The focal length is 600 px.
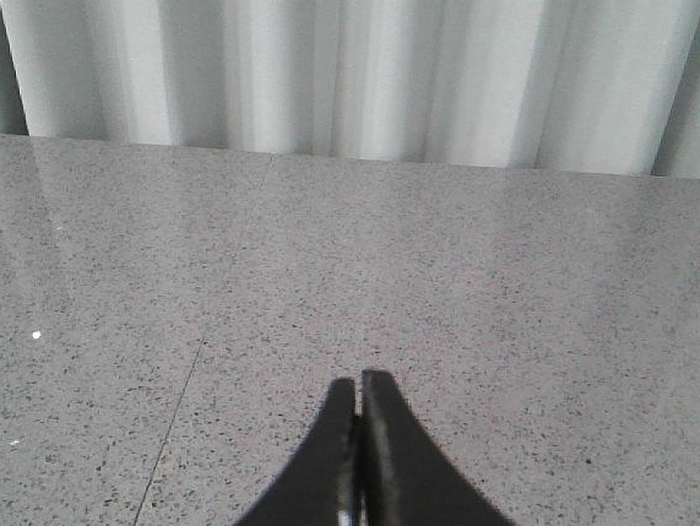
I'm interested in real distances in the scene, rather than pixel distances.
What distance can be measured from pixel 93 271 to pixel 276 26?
324mm

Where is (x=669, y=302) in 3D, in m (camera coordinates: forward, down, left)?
(0.486, 0.031, -0.255)

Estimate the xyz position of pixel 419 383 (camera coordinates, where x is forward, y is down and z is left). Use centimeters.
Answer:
(38.9, 7.7, -4.5)

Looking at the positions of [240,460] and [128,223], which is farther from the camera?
[128,223]

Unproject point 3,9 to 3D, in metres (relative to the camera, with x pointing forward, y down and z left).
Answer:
(0.622, -0.261, 0.356)

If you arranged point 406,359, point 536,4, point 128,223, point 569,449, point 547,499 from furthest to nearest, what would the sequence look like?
1. point 536,4
2. point 128,223
3. point 406,359
4. point 569,449
5. point 547,499

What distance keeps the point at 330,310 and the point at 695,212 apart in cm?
42.3

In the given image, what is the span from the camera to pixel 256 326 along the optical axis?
42.7 centimetres

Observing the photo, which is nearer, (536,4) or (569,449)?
(569,449)

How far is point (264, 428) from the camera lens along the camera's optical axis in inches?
13.80

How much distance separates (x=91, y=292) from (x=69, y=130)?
332 mm

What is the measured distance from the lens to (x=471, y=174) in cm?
67.7

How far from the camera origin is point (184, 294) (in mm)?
455

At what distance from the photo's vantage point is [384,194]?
62.1cm

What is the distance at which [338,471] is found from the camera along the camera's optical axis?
0.264ft

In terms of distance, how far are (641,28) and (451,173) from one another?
241 millimetres

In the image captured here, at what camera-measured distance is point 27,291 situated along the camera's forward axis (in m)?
0.447

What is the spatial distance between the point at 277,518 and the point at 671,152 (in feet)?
2.531

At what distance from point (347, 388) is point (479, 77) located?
0.622 metres

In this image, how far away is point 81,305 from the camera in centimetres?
43.6

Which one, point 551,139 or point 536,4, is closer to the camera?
point 536,4

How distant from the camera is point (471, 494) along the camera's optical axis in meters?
0.075

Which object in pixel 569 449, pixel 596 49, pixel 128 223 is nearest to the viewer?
pixel 569 449
